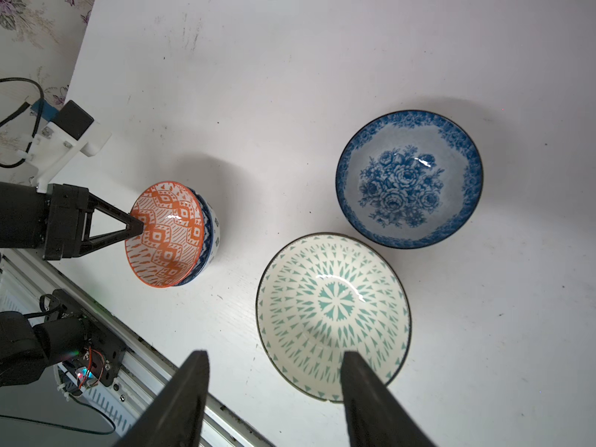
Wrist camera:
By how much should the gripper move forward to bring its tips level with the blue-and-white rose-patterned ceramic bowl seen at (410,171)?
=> 8 in
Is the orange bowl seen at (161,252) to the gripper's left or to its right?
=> left
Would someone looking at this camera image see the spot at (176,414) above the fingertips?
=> no
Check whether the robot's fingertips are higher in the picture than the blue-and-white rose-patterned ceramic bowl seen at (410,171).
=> no
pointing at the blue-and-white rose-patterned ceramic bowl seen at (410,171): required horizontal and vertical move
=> right: 6 in; up: 1 in
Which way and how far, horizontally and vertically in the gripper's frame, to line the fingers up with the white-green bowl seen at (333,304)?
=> right: 2 in; down: 3 in
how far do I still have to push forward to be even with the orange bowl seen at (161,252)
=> 9 in
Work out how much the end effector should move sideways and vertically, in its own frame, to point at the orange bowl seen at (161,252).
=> left: 6 in; down: 4 in
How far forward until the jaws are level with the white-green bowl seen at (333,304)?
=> 5 in
